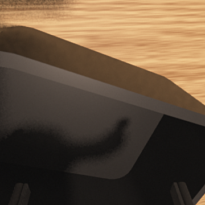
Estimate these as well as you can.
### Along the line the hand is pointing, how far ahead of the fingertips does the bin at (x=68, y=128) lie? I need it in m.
0.068 metres.

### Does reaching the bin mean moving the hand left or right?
Left.

